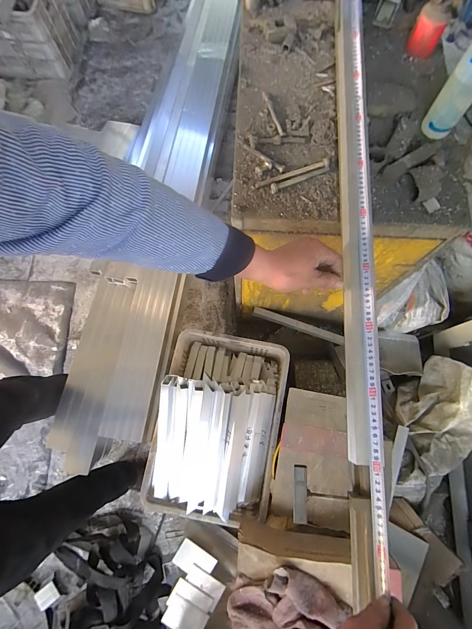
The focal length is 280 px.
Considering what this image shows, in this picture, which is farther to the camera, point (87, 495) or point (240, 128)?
point (87, 495)

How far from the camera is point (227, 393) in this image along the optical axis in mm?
767

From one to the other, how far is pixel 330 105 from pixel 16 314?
1.34m

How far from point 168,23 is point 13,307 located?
1.68m

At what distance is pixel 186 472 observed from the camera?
2.498 ft

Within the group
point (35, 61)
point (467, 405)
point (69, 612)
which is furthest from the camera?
point (35, 61)

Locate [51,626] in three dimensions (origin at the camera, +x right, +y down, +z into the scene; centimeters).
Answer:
(-61.0, 104.2, 87.2)

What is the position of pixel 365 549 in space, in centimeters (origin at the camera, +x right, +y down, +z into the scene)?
(17.2, 31.4, 34.2)

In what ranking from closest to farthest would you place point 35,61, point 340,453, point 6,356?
point 340,453 → point 6,356 → point 35,61

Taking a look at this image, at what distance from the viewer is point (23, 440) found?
1073 mm

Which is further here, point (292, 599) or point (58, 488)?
point (58, 488)

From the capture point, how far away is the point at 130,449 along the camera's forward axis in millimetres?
1065

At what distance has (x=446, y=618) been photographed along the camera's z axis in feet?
2.42

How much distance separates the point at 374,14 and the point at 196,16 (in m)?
1.33

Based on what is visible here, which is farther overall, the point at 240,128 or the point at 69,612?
the point at 69,612

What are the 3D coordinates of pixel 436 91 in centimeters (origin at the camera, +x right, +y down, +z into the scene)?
(40.5, -44.0, 60.0)

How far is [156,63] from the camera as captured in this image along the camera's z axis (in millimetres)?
1604

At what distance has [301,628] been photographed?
549 mm

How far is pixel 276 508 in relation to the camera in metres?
0.72

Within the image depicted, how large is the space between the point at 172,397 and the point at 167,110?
1.24 metres

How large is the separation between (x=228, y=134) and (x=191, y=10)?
743mm

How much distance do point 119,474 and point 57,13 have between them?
1.99 m

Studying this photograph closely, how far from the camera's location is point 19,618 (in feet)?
2.84
